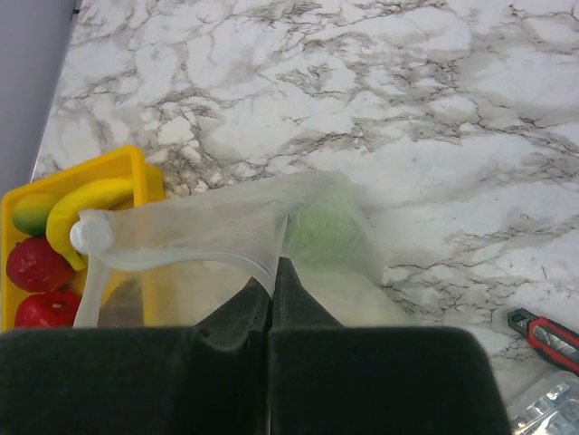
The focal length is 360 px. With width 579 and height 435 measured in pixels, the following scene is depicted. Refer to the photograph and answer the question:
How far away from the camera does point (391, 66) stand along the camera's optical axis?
0.39 m

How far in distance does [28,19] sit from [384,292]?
2.294ft

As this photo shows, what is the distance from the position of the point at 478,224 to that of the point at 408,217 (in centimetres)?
6.5

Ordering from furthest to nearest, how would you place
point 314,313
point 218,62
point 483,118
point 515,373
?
1. point 218,62
2. point 483,118
3. point 515,373
4. point 314,313

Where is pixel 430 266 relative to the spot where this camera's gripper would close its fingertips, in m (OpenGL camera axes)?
(0.142, -0.027, -0.199)

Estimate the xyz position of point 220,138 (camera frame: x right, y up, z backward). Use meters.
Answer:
(-0.092, 0.104, -0.456)

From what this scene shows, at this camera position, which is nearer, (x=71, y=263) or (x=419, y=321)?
(x=419, y=321)

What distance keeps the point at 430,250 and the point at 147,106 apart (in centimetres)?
42.6

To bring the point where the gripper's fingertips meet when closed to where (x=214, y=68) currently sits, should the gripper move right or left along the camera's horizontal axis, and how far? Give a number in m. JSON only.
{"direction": "left", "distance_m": 0.098}

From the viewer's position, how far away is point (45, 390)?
1.19 inches

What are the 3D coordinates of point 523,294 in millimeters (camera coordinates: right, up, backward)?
(209, -67, -318)

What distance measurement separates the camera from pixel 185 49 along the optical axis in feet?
1.64

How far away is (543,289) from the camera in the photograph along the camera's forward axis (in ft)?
1.03

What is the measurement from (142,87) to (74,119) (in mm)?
137

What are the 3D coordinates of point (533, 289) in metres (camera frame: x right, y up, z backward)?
(0.217, -0.063, -0.316)

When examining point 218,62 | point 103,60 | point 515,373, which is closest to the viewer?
point 515,373

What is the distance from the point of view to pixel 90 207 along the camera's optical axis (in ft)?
1.43

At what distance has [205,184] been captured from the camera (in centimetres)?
45.3

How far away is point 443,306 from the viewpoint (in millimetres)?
339

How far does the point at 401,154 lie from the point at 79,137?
1.586ft

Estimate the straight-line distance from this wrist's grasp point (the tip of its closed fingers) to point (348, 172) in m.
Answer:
0.26

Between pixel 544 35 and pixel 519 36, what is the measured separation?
0.067 feet

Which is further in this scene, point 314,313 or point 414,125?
point 414,125

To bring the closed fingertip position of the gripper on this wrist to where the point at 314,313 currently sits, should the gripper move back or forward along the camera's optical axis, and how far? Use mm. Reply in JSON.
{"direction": "back", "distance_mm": 62}

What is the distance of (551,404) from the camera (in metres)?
0.29

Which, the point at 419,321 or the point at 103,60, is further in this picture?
the point at 103,60

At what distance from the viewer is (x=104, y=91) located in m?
0.54
